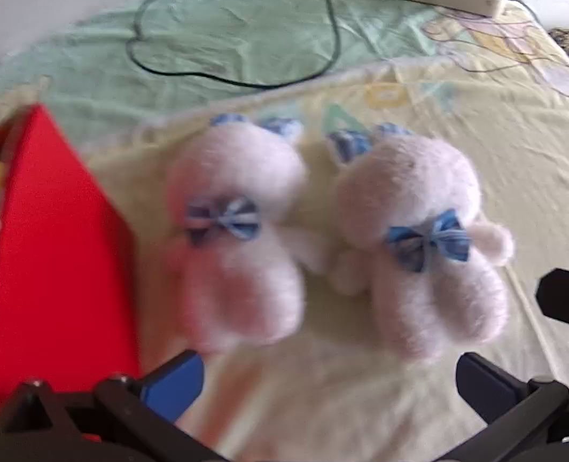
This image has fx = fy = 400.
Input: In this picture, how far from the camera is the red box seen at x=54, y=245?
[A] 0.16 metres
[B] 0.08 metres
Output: A
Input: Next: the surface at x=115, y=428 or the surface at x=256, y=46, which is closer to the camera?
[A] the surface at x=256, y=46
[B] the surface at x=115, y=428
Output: B
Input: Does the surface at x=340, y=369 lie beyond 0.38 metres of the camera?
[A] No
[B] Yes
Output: A
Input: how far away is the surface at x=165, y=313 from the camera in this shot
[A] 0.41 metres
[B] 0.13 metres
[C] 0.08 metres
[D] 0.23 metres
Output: D
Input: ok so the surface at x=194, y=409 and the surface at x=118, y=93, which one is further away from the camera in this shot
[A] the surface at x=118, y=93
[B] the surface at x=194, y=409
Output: A
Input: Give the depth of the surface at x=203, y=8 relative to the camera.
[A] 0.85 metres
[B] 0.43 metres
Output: B
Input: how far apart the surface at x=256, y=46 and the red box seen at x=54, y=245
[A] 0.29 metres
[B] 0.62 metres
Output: A
